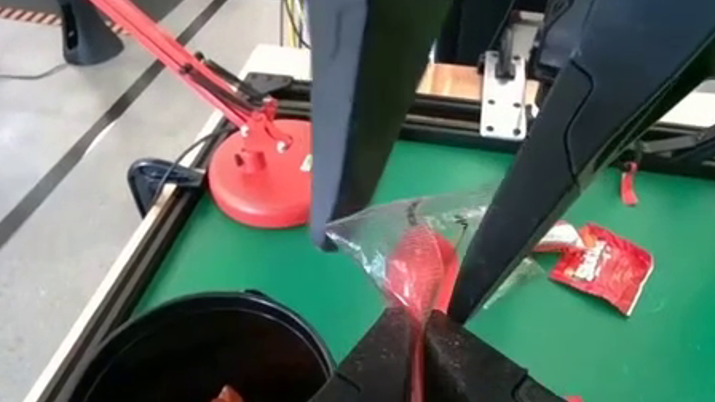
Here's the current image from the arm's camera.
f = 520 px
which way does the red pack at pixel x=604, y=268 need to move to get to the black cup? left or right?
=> Left.
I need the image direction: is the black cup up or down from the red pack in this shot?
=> Down.
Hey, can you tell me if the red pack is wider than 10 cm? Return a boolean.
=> False
